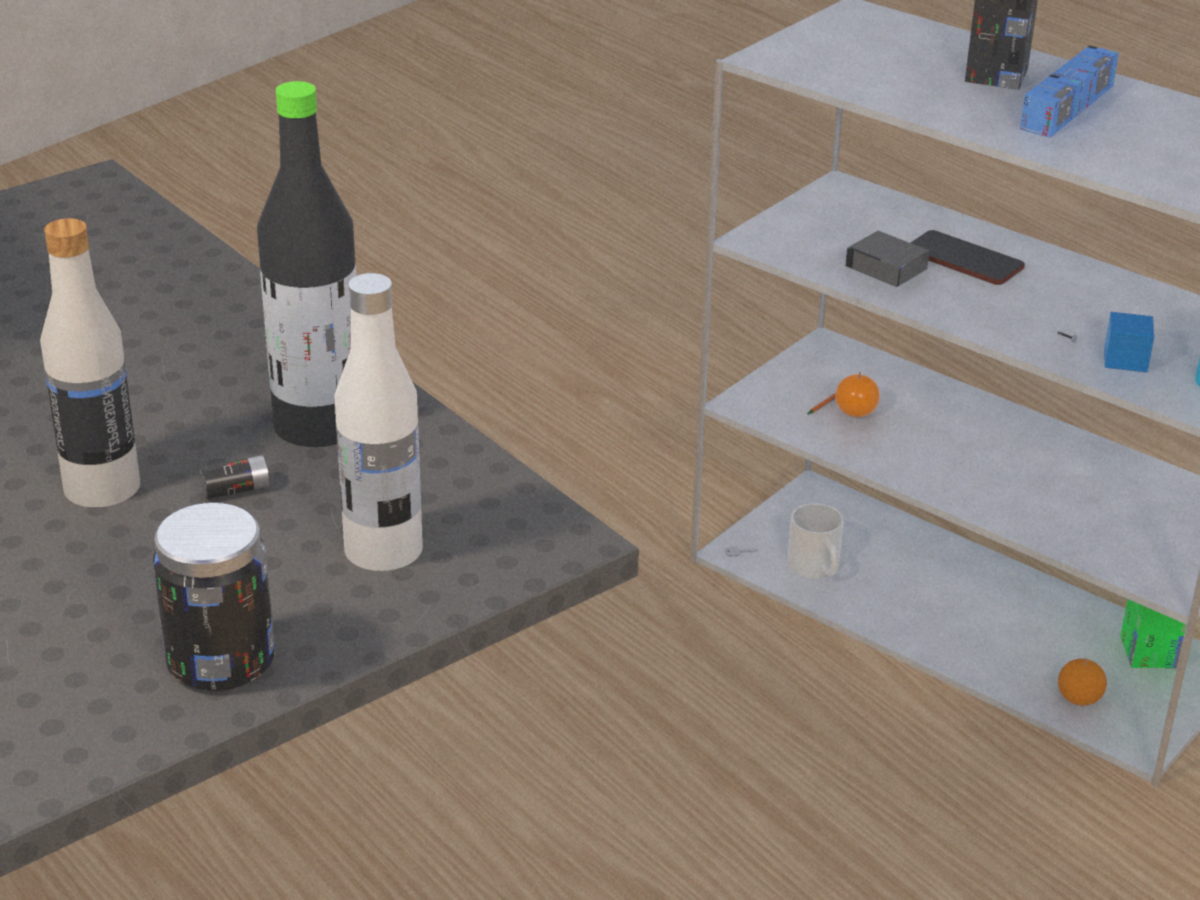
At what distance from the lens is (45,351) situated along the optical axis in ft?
5.040

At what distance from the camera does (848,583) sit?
301.7cm

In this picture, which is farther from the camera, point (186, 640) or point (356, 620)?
point (356, 620)

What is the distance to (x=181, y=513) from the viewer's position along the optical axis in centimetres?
140.0

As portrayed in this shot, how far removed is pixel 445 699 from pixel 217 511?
4.688 ft

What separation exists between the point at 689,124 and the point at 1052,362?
2.002 m

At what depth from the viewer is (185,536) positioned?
4.520 ft

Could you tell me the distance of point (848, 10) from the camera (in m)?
2.789

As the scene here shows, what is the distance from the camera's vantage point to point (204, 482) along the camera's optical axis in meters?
1.602

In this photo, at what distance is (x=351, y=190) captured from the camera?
4.106 metres

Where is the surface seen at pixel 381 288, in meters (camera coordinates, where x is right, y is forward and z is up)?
(-0.154, 1.431, 0.114)

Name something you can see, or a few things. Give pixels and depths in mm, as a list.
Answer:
- bottle (86, 377): 1538 mm
- battery (234, 477): 1605 mm

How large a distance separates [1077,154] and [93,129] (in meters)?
2.546

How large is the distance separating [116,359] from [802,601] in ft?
5.260

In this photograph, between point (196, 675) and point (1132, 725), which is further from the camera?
point (1132, 725)

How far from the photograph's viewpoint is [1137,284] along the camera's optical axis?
2.700 meters

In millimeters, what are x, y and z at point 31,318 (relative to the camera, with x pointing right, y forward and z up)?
(-517, 1848, 120)

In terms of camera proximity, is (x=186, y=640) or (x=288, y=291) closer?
(x=186, y=640)
